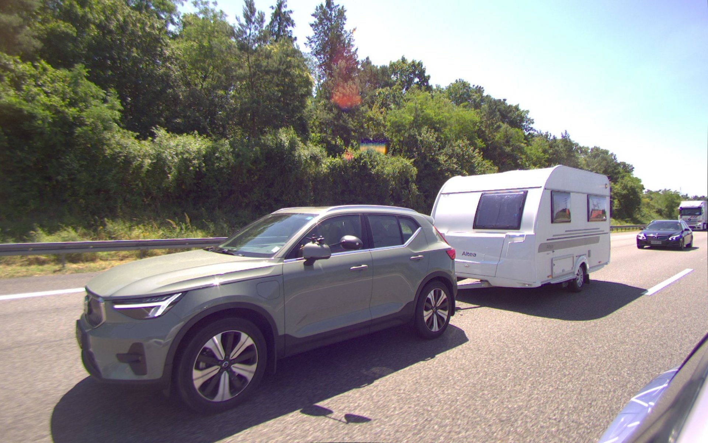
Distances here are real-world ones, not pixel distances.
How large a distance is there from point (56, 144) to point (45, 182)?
1.48 m

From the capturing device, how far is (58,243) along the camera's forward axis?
1017 cm

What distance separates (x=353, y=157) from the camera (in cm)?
2266

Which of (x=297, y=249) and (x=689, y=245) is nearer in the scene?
(x=297, y=249)

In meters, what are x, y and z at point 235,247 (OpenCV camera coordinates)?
(-1.33, 0.34, 4.27)

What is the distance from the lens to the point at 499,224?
7972 millimetres

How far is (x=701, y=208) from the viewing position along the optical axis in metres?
50.4

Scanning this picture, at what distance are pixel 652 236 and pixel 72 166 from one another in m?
26.6

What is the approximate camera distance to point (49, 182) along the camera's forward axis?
13.8 m

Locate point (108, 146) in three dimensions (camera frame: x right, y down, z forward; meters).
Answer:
(-9.74, -2.74, 14.83)

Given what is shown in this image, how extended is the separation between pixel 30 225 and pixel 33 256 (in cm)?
220

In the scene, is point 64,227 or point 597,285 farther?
point 64,227

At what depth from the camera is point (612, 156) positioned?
7072cm

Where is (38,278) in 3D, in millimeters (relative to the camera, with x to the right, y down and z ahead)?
(-7423, 1418, 8753)

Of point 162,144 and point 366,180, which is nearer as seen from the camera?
point 162,144

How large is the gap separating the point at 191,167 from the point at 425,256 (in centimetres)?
1422

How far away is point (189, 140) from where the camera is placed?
55.8ft

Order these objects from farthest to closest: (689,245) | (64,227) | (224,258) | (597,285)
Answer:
(689,245) > (64,227) > (597,285) > (224,258)

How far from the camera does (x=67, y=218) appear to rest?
13235 millimetres

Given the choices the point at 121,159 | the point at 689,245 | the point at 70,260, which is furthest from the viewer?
the point at 689,245

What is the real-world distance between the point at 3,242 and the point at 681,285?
18.2m

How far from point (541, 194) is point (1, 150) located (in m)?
17.2

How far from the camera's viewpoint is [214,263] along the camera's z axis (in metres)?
3.47
